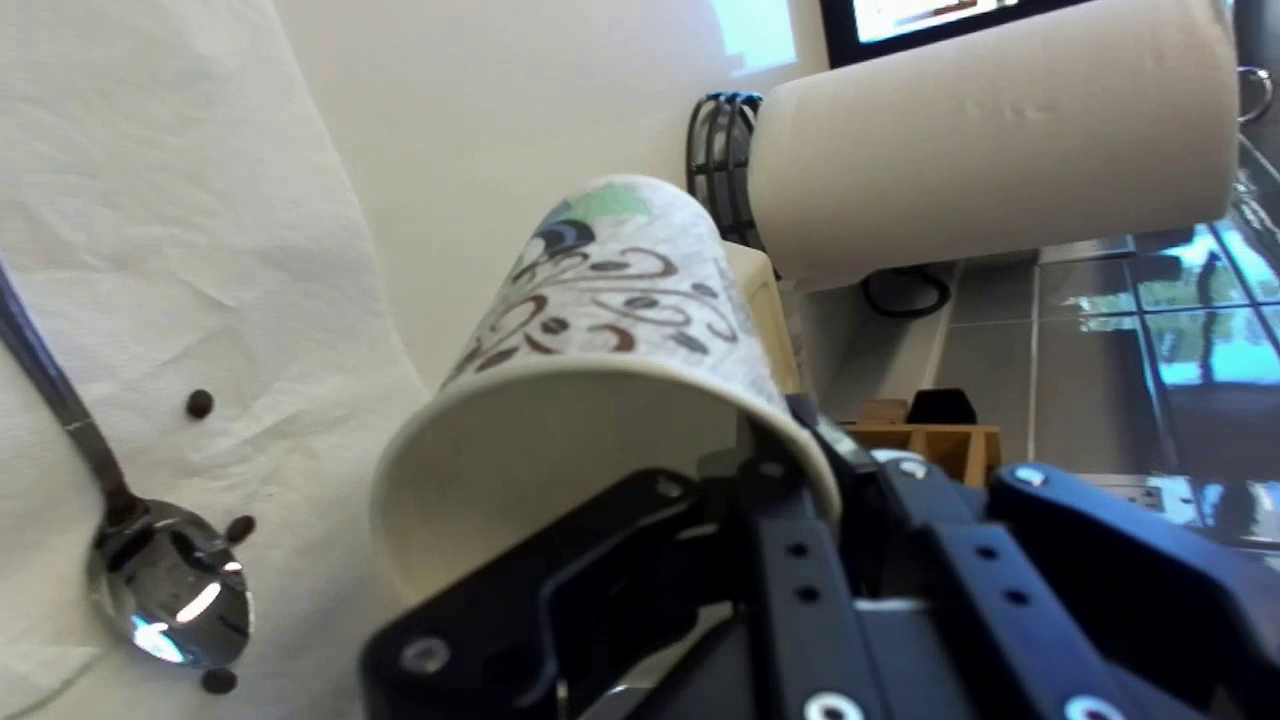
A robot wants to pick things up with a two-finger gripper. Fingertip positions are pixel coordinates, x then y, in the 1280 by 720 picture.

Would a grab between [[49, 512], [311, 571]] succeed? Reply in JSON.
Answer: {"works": false, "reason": "slips"}

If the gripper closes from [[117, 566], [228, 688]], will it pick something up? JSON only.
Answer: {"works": false, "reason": "slips"}

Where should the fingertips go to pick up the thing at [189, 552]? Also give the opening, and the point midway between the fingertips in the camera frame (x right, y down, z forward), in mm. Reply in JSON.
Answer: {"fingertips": [[52, 664], [276, 581]], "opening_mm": 63, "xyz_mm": [-138, 76, 218]}

